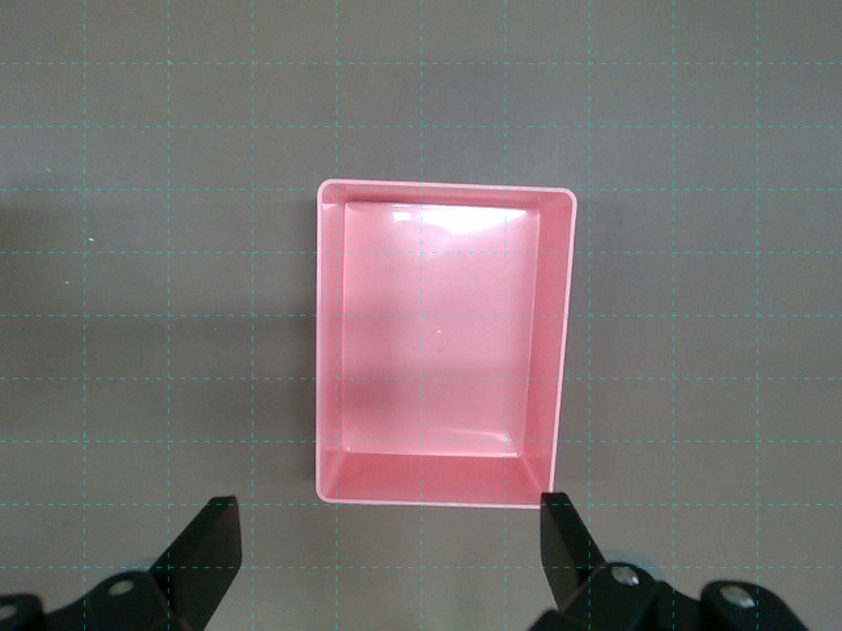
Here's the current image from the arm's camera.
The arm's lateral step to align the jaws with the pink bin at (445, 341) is 3.9 centimetres to the right.
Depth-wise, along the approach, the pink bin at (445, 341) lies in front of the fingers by 42.9 centimetres.
